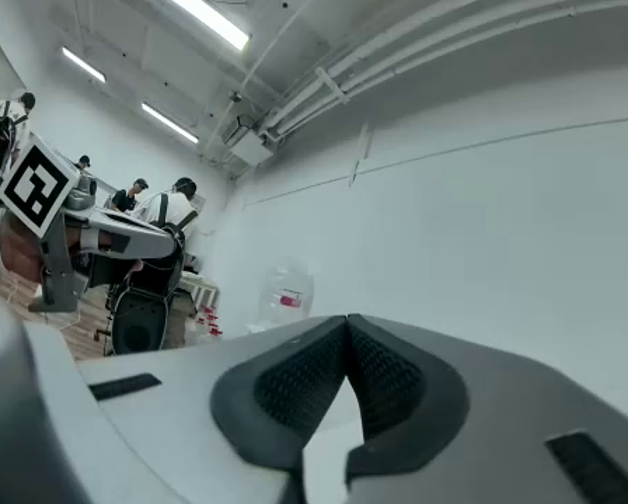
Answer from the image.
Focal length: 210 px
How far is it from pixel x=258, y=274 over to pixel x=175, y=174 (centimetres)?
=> Pixel x=258, y=274 and pixel x=175, y=174 are 410.7 centimetres apart.
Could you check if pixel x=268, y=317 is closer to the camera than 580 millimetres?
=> No
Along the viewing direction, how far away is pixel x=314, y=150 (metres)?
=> From where the picture was taken, pixel x=314, y=150 is about 2.491 metres away.
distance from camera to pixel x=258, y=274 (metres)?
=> Relative to the camera, pixel x=258, y=274 sits at a depth of 2.380 metres.
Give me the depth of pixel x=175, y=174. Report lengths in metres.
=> The camera sees pixel x=175, y=174 at a depth of 4.623 metres.
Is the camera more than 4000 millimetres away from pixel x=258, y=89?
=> No
